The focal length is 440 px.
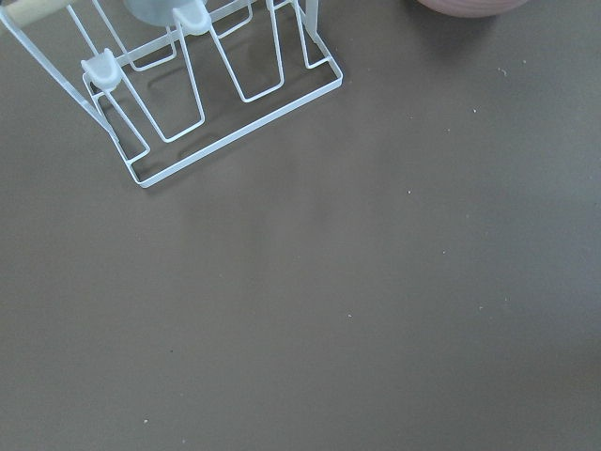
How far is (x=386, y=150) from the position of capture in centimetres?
43.4

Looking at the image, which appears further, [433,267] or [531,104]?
[531,104]

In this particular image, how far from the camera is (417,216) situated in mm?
421

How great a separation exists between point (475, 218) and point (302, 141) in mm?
184

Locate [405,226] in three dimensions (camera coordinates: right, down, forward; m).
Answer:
(0.100, -0.001, 0.419)

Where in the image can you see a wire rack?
[198,85]

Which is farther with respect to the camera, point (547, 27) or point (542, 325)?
point (547, 27)

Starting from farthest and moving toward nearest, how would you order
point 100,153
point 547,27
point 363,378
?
1. point 547,27
2. point 100,153
3. point 363,378

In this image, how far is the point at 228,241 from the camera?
16.32 inches

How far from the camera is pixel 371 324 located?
401mm

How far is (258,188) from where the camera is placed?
42.5 centimetres

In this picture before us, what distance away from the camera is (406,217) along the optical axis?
421mm

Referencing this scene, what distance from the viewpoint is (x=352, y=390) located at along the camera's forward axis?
390 millimetres

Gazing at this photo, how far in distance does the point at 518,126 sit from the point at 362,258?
21.0cm

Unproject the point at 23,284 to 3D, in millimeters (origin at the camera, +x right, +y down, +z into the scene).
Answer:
(-257, 52, 404)

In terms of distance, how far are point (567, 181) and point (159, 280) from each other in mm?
407

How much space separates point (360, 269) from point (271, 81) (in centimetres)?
21.0

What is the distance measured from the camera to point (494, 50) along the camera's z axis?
0.46 meters
